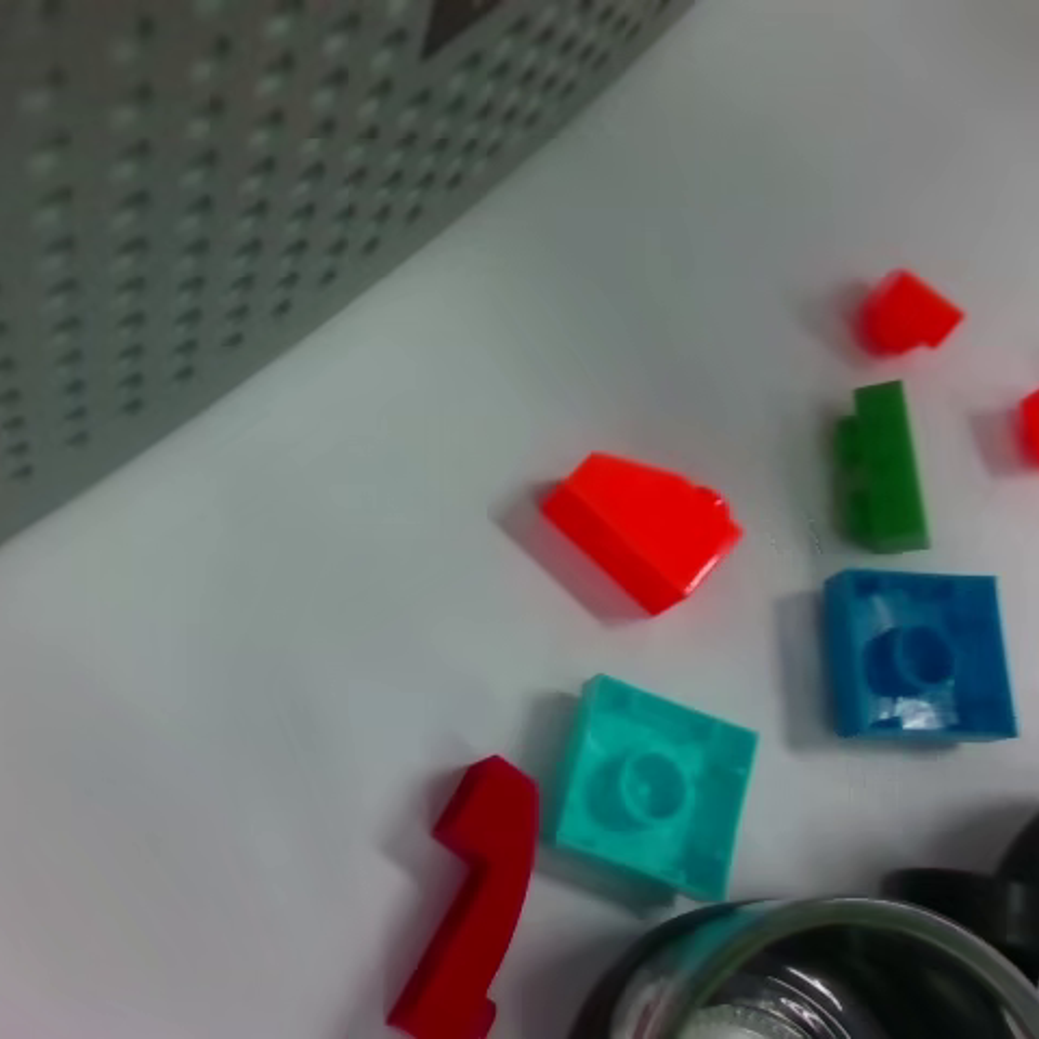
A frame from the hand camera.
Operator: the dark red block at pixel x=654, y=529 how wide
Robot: 3 cm
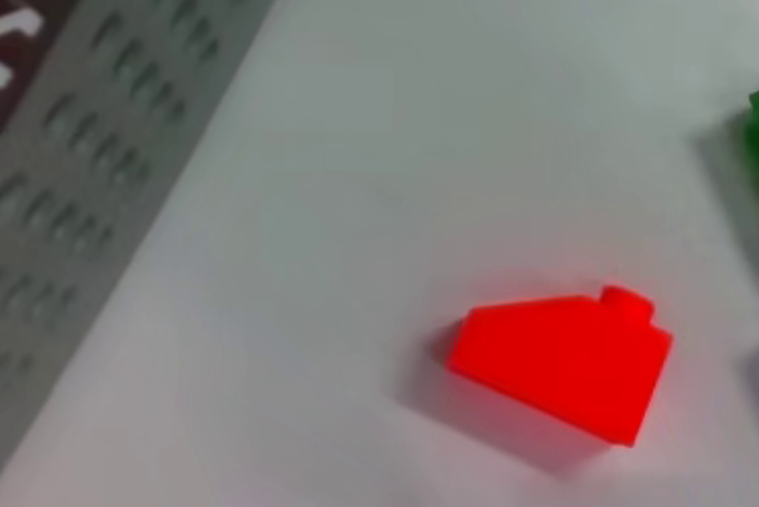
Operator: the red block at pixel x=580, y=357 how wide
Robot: 2 cm
